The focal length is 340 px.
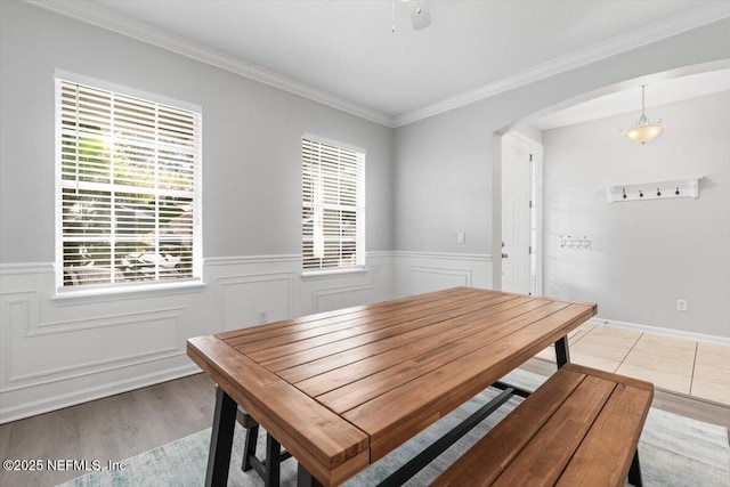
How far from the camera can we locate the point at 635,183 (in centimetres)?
417

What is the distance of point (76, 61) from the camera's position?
7.66ft

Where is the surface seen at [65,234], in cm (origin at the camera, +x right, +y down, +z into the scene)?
(-208, -6, 233)

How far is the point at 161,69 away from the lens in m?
2.68

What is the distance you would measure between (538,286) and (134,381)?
5.03m

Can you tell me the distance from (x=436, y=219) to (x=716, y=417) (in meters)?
2.79

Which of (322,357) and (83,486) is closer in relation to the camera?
(322,357)

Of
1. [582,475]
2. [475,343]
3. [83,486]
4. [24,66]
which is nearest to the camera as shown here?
[582,475]

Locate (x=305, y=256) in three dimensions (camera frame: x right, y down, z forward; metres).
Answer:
(-0.66, 0.14, 3.71)

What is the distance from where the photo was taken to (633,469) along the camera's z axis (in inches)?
62.8

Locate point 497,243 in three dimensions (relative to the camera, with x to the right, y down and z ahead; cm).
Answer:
(145, 0, 366)

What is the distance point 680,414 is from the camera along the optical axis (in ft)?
7.41

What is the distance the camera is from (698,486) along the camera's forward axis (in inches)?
63.5

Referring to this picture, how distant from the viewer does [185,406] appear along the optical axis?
2330mm

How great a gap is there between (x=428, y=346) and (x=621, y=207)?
4.44m

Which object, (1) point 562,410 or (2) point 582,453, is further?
(1) point 562,410

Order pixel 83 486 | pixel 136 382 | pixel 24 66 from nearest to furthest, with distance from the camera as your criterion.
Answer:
pixel 83 486
pixel 24 66
pixel 136 382

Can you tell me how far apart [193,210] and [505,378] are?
3.03m

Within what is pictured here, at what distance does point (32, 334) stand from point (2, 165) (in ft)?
3.55

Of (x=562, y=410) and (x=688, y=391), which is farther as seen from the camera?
(x=688, y=391)

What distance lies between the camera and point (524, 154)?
4.72 meters

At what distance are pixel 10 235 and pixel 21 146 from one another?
57cm

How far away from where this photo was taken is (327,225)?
13.0ft
